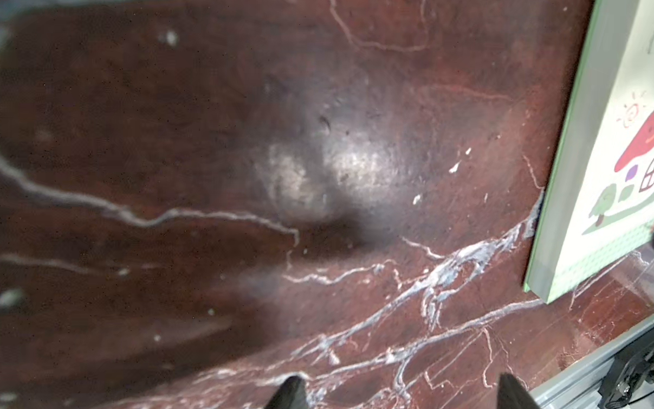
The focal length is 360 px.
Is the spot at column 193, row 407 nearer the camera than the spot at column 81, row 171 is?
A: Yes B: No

B: No

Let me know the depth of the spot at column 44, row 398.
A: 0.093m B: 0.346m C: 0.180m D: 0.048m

A: 0.093m

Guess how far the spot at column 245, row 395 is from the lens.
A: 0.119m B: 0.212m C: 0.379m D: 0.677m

A: 0.119m

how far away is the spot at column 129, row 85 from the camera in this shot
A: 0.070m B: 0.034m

A: 0.070m

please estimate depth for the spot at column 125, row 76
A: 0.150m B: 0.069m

B: 0.069m

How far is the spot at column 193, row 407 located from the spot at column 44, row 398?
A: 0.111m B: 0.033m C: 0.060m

B: 0.033m

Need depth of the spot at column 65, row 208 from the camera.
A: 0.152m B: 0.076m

B: 0.076m

